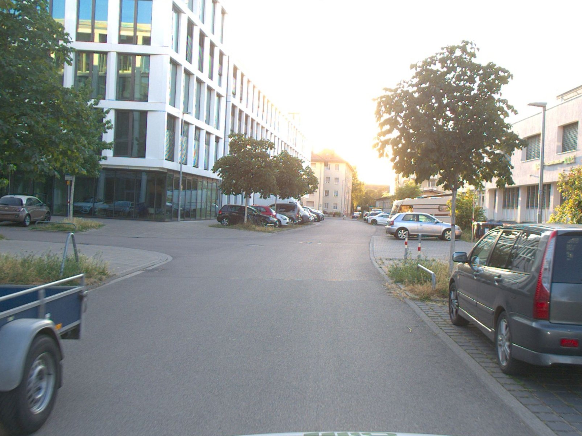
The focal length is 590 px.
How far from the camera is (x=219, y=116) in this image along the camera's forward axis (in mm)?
50921

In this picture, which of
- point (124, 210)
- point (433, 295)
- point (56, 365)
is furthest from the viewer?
point (124, 210)

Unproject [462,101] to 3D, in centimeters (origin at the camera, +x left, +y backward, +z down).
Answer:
(-336, -1135, -218)

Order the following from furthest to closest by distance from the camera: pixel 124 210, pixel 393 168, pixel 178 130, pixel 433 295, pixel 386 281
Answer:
pixel 124 210, pixel 178 130, pixel 386 281, pixel 393 168, pixel 433 295

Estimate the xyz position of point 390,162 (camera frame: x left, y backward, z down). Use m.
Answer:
(-1.95, -11.37, -1.04)

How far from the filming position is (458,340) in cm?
725

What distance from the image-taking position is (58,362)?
440 cm

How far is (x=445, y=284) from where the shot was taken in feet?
36.0

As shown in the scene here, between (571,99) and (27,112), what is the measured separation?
3329cm

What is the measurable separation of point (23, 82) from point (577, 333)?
37.4ft

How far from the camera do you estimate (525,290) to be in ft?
17.2

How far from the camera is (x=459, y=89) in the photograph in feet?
37.9

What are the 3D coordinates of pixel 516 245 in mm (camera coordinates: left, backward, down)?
(-2040, -5226, 240)

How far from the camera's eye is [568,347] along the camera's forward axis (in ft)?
15.8

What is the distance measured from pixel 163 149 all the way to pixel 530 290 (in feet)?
113

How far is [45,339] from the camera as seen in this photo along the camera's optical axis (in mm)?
4322

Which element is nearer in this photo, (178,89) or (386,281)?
(386,281)

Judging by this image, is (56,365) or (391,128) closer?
(56,365)

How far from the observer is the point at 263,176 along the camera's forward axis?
37.3 meters

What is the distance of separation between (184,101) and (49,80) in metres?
31.8

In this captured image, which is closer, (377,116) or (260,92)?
(377,116)

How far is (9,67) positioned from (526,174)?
38.7 meters

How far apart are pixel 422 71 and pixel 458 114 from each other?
1.13m
